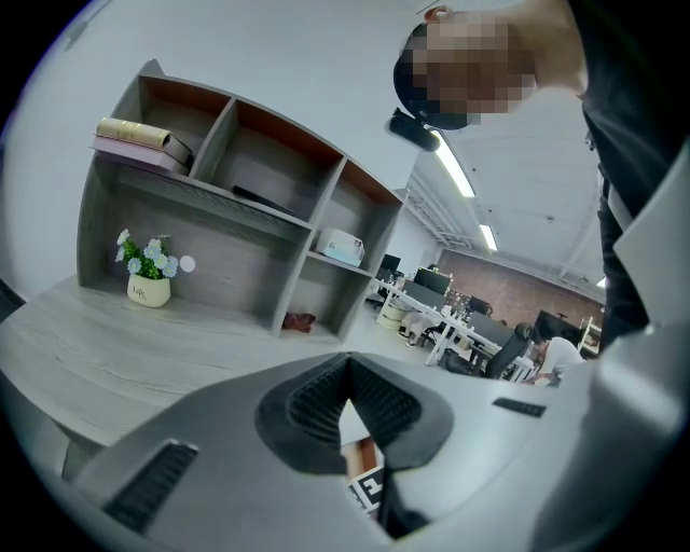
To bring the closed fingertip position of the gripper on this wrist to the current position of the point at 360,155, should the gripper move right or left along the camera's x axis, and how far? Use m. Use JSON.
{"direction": "right", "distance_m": 0.046}

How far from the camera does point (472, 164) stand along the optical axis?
1572 mm

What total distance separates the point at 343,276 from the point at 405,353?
2.053 m

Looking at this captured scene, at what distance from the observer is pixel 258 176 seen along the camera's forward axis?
373 millimetres

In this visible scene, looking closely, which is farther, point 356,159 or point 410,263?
point 410,263

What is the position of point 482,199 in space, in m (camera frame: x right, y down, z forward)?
(2.371, -1.305, 2.132)

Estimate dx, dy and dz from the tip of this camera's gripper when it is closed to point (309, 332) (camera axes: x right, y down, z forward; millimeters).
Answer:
(-126, 141, 415)

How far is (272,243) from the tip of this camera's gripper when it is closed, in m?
0.436

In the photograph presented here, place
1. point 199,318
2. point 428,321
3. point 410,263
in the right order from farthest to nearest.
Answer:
point 410,263 > point 428,321 > point 199,318

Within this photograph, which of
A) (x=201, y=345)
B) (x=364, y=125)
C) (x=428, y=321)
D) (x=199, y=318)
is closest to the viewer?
(x=201, y=345)

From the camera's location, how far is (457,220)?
3264 mm

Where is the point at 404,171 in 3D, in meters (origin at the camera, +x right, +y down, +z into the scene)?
(0.252, -0.437, 0.589)

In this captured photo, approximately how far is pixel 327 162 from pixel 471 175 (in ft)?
8.566

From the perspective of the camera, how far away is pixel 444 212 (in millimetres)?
3110

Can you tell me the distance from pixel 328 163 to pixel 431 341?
10.516 ft

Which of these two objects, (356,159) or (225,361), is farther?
(356,159)

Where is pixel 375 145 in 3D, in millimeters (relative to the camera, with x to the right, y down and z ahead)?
(112, -474, 487)

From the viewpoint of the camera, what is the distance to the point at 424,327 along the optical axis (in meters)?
2.440

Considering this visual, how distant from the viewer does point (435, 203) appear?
2.996m

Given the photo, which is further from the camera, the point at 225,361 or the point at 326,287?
the point at 326,287

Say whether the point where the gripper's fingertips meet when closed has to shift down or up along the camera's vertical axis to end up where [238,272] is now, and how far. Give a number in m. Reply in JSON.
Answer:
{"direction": "up", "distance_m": 0.063}

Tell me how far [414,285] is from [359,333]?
1.150m

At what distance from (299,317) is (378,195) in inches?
19.81

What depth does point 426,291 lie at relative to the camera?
2264mm

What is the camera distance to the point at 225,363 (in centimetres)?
26.1

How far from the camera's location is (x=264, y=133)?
32.5 centimetres

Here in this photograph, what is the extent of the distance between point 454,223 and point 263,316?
431.4cm
